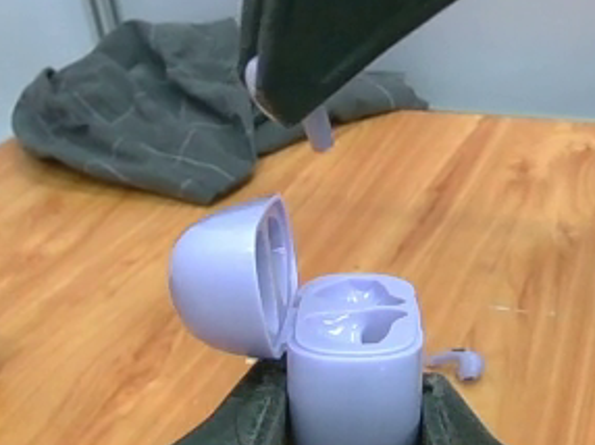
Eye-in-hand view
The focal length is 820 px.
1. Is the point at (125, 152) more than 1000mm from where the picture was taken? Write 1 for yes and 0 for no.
0
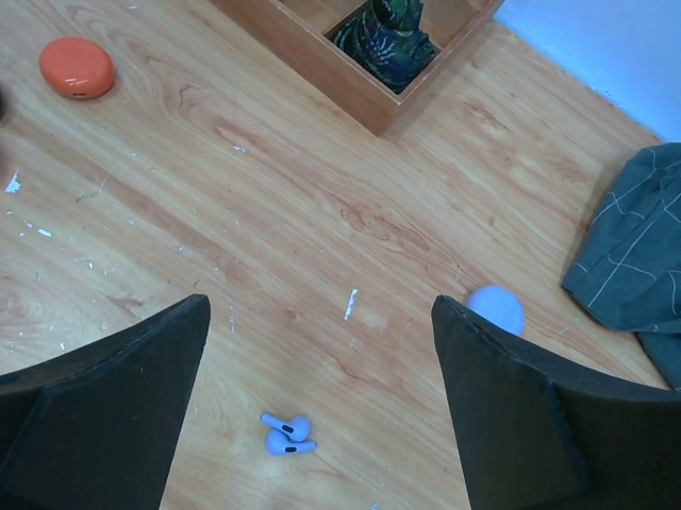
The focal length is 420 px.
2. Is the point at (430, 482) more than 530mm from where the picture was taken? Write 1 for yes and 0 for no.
0
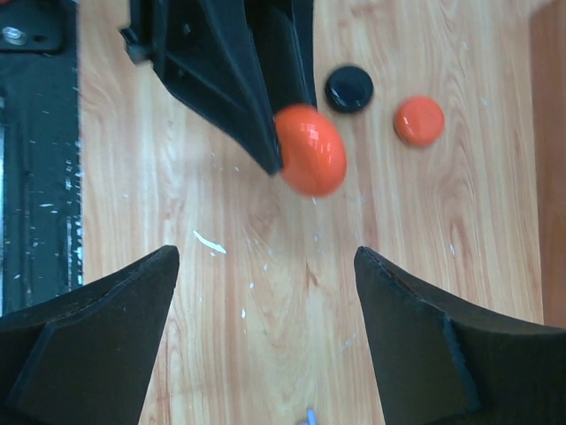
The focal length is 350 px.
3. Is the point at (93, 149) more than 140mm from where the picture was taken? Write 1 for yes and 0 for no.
1
